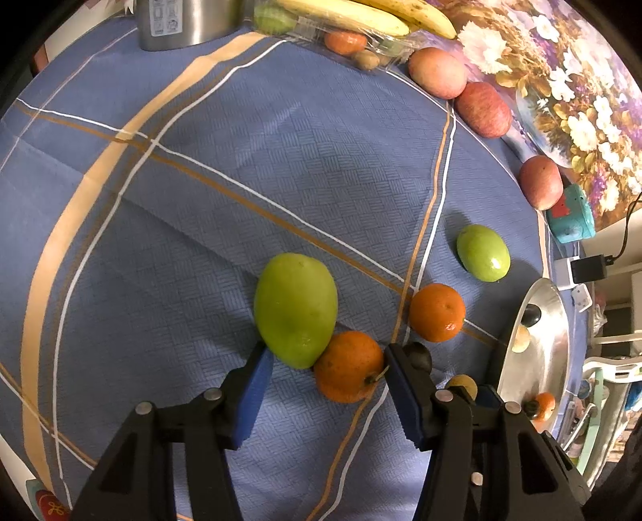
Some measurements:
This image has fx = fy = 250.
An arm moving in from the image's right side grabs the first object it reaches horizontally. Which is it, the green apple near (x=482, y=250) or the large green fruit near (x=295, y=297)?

the green apple

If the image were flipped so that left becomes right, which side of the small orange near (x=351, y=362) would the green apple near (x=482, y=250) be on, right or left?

left

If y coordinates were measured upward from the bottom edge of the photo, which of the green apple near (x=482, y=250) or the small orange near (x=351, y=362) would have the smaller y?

the small orange

